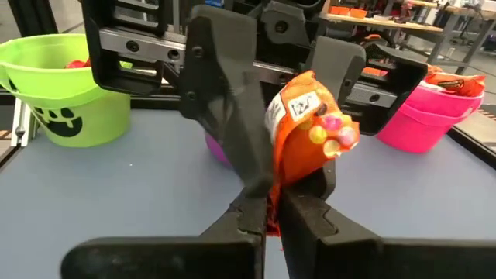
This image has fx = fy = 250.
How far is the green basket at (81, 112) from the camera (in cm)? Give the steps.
Physical size ~ 16.5 cm
Edges: (26, 38), (104, 142)
Apparent size = sqrt((104 - 26)**2 + (142 - 38)**2) = 130 px
Depth = focal length * physical size / apparent size = 250 * 16.5 / 130 = 31.7 cm
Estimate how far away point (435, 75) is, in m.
0.384
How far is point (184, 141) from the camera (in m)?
0.378
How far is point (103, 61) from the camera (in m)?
0.132
